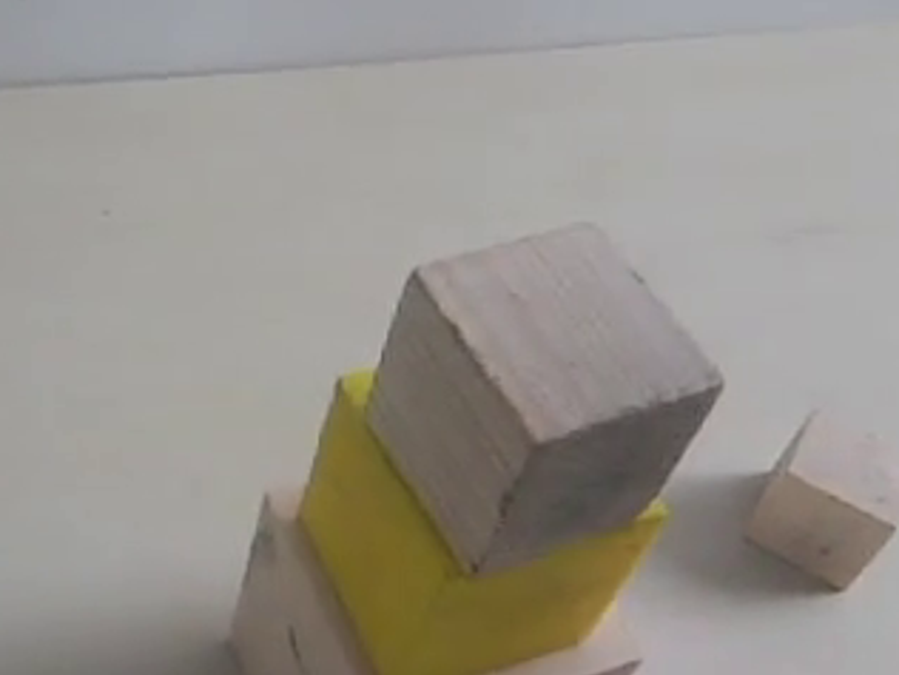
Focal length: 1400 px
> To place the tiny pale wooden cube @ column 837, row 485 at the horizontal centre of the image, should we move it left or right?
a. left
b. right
a
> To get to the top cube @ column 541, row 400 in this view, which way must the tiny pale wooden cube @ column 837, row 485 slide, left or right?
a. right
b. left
b
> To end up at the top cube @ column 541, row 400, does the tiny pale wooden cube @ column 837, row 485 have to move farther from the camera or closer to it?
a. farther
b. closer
b
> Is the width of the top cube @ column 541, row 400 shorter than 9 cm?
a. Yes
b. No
a
